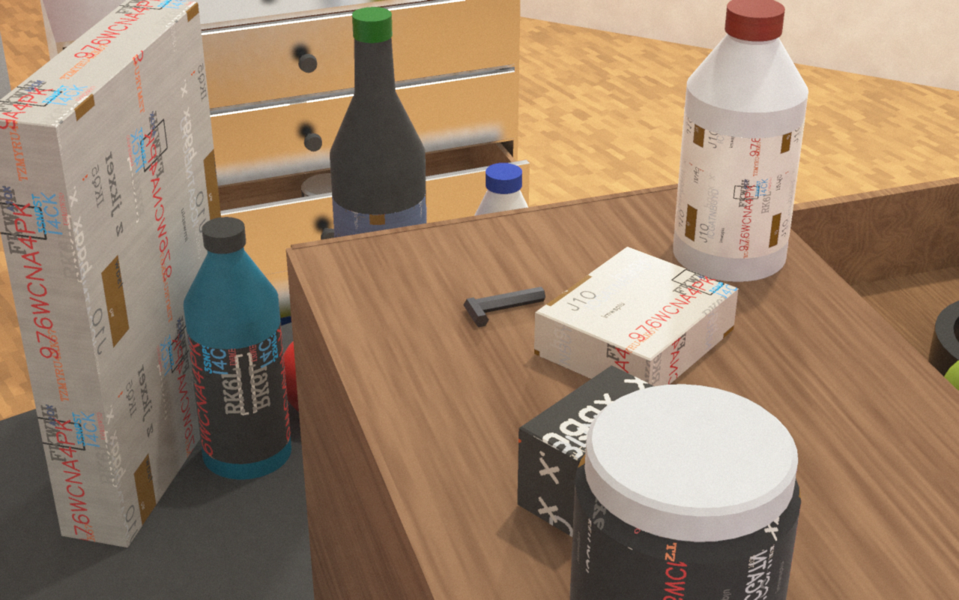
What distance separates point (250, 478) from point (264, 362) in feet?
0.34

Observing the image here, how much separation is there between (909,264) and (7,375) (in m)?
1.81

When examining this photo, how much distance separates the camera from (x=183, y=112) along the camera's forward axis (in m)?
1.02

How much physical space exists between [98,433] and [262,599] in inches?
6.25

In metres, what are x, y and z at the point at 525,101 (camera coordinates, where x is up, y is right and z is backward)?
(0.459, 0.107, -3.349)

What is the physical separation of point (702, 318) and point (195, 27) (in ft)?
1.58

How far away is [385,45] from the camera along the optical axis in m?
1.09

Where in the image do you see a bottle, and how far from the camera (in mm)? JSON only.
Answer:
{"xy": [740, 150], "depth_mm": 762}

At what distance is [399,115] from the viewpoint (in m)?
1.12

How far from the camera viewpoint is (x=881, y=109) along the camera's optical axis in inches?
130.43

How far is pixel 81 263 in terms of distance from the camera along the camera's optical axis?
906mm

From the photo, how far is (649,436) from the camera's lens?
20.21 inches

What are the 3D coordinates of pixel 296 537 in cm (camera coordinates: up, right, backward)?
(-17.1, -13.2, -104.0)

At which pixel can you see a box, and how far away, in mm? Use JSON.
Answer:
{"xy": [635, 319], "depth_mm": 722}

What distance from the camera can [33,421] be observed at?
1156mm

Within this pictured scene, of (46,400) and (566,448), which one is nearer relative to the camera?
(566,448)

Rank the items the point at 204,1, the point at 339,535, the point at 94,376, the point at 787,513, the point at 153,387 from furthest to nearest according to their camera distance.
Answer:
the point at 204,1
the point at 153,387
the point at 94,376
the point at 339,535
the point at 787,513

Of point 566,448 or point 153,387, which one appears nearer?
point 566,448

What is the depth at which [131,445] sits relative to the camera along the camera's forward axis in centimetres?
101.4
